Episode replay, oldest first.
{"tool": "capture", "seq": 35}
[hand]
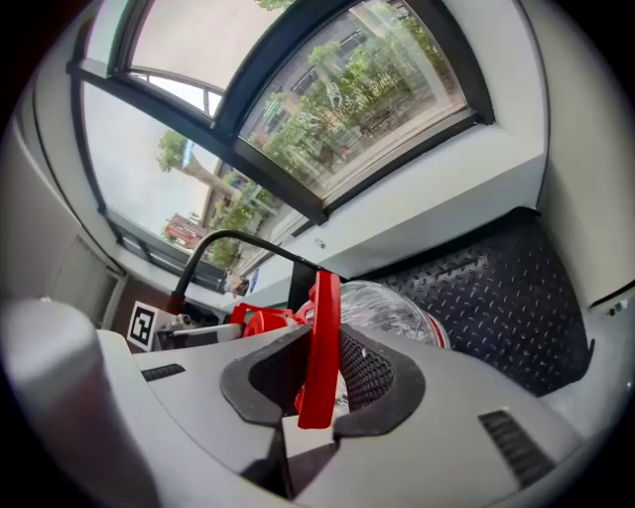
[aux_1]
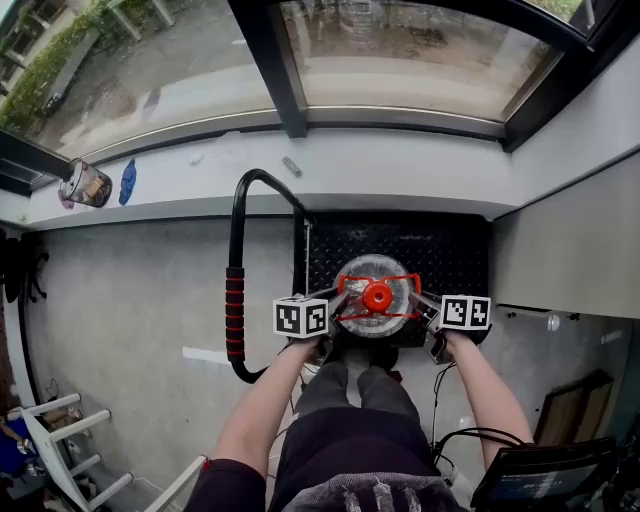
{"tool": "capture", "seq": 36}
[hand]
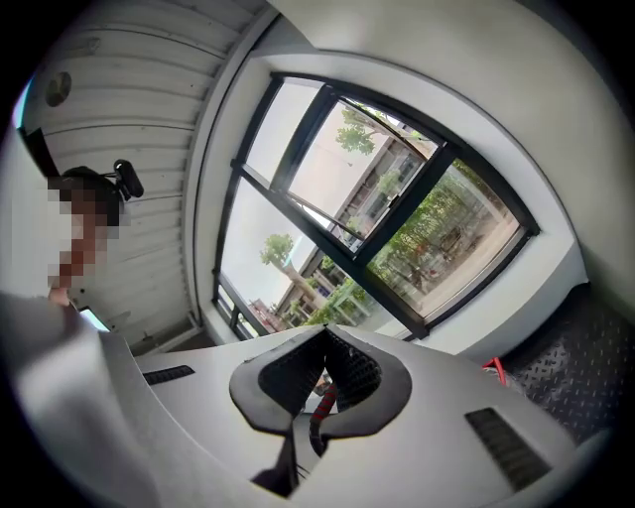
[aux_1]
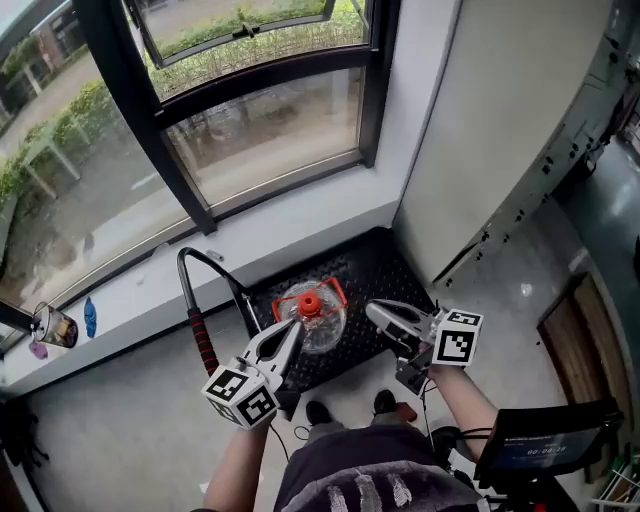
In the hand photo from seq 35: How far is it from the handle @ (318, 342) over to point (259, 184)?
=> 28.0 inches
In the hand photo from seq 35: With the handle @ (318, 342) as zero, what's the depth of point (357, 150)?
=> 20.4 inches
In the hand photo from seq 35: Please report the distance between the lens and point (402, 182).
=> 20.1 inches
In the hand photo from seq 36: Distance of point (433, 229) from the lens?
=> 30.2 inches
